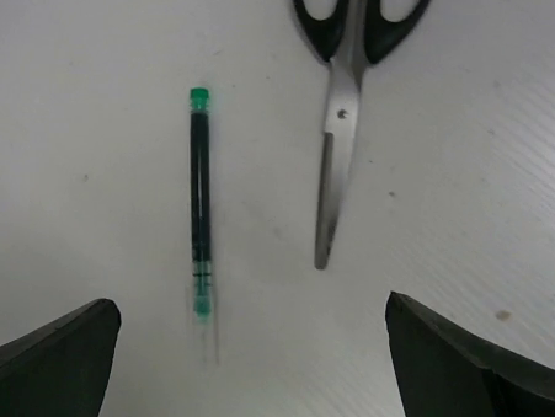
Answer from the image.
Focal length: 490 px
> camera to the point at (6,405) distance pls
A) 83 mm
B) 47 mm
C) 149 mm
A
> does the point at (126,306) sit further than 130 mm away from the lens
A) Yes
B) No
A
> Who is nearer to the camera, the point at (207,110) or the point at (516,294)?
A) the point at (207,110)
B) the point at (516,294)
B
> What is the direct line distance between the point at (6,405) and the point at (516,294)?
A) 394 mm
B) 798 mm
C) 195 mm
C
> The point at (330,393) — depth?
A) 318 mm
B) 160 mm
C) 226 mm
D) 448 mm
C
